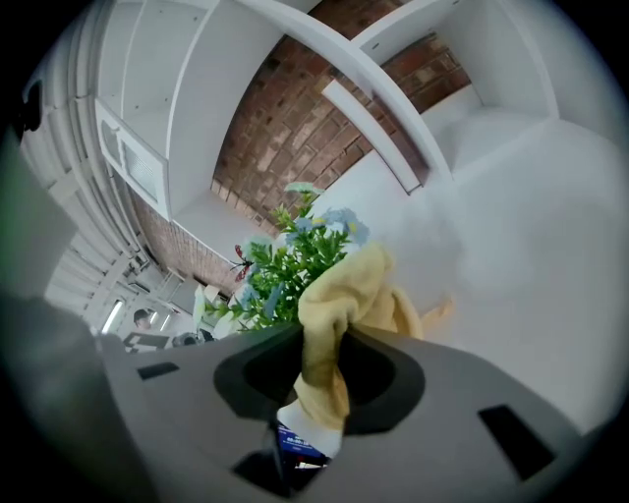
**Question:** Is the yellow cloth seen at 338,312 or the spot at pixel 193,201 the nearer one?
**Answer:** The yellow cloth seen at 338,312

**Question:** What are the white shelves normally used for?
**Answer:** Storing or displaying things

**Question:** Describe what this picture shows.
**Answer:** A gripper holds a yellow cloth near a leafy plant with pale blue flowers, with white shelves and a brick-patterned wall behind.

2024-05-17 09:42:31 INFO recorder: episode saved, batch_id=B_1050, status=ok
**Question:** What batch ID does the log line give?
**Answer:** The batch ID is B_1050.

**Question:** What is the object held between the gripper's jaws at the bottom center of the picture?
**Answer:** A yellow cloth

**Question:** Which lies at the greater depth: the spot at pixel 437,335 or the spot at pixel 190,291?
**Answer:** The spot at pixel 190,291

